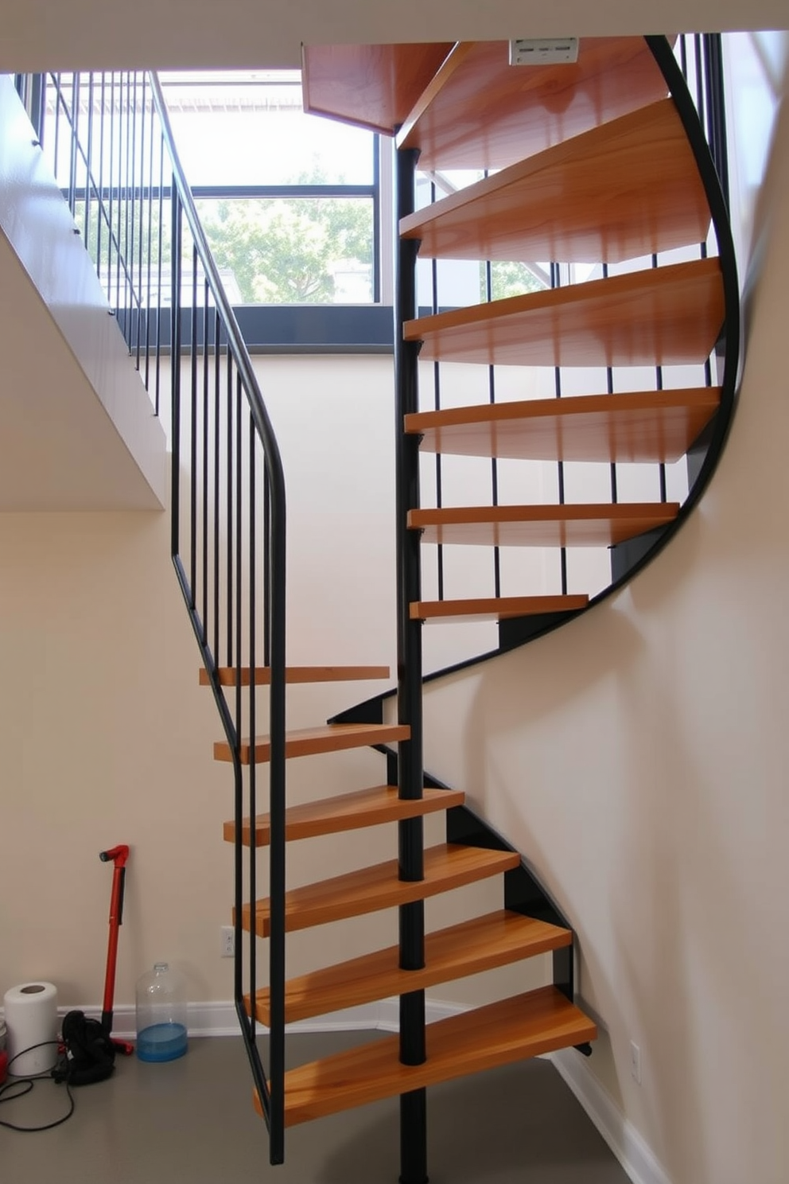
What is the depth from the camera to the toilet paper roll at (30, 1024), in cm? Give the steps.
Edges: (30, 982), (30, 1077)
Physical size parallel to the image plane ≈ 31.6 cm
Size in the image = 1077 − 982 = 95 px
Focal length ≈ 890 px
Depth = focal length × physical size / size in the image = 890 × 31.6 / 95 = 296.0 cm
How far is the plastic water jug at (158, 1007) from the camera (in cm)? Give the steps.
Edges: (161, 963), (161, 1062)
Physical size parallel to the image plane ≈ 35.0 cm
Size in the image = 1062 − 963 = 99 px
Depth = focal length × physical size / size in the image = 890 × 35.0 / 99 = 314.6 cm
